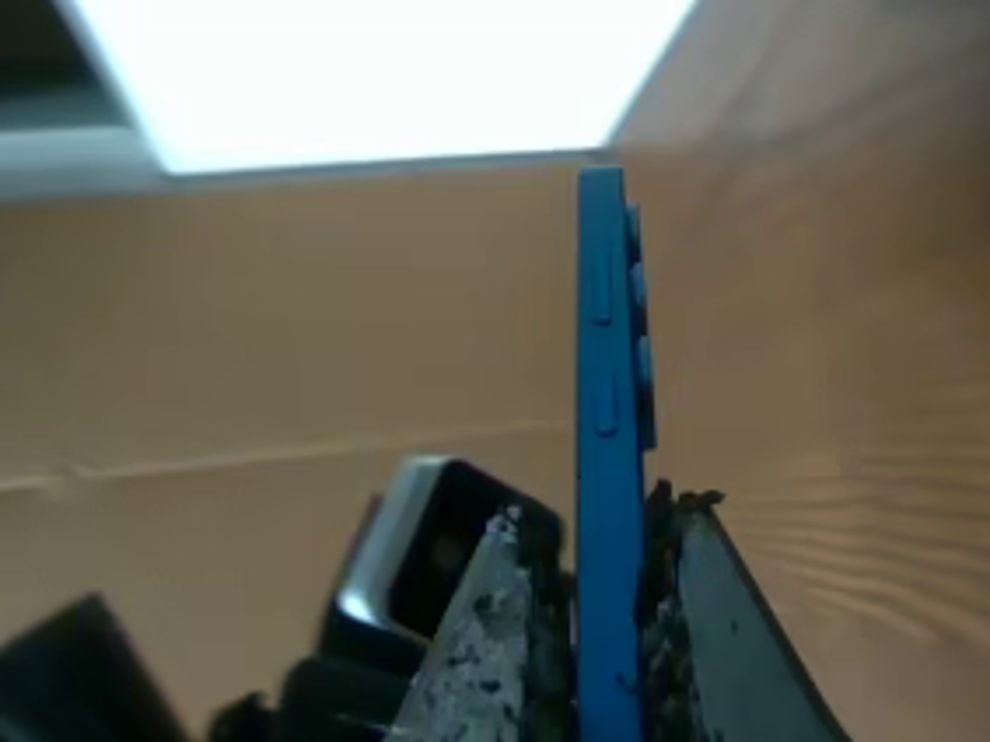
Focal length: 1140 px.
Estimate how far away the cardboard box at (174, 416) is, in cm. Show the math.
Physical size: about 39.5 cm
Endpoints: (156, 198), (200, 718)
Size in the image = sqrt((200 - 156)^2 + (718 - 198)^2) = 522 px
Depth = focal length * physical size / size in the image = 1140 * 39.5 / 522 = 86.3 cm
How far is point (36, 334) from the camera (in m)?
0.876
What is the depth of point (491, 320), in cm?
92.5
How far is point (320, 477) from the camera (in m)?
0.876
